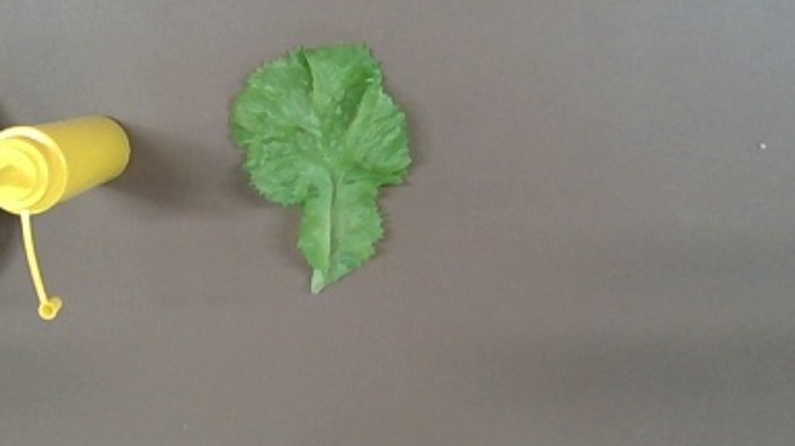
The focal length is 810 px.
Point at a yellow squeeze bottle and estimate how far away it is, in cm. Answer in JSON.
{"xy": [34, 169], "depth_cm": 41.7}
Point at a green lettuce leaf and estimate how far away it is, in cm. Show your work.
Location: (318, 129)
Endpoints: (282, 57), (375, 243)
Span in the image = sqrt((375 - 282)^2 + (243 - 57)^2) = 208 px
True span ≈ 14.2 cm
Distance from the camera = focal length * true span / span in the image = 810 * 14.2 / 208 = 55.3 cm
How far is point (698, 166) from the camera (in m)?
0.551
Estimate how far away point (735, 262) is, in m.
0.562
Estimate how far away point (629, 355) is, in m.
0.576
